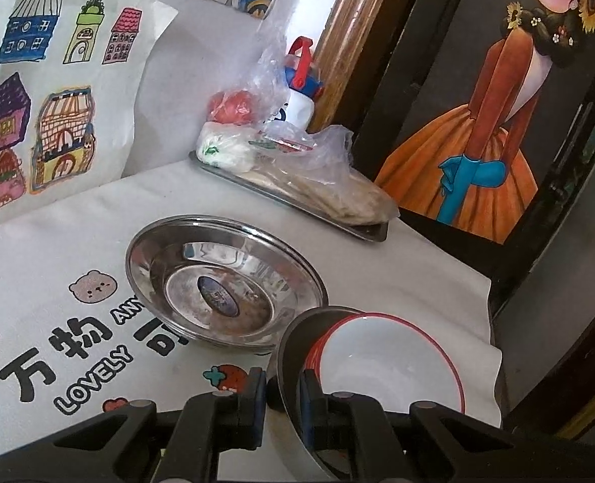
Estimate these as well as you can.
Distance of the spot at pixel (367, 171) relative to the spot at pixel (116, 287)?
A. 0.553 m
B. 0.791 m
B
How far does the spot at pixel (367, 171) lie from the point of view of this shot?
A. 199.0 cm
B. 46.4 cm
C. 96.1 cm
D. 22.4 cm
C
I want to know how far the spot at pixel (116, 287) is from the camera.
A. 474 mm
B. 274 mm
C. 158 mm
B
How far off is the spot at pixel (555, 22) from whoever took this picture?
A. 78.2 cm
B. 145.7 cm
A
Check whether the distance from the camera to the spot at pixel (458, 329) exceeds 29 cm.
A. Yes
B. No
A
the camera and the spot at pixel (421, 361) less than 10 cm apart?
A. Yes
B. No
B
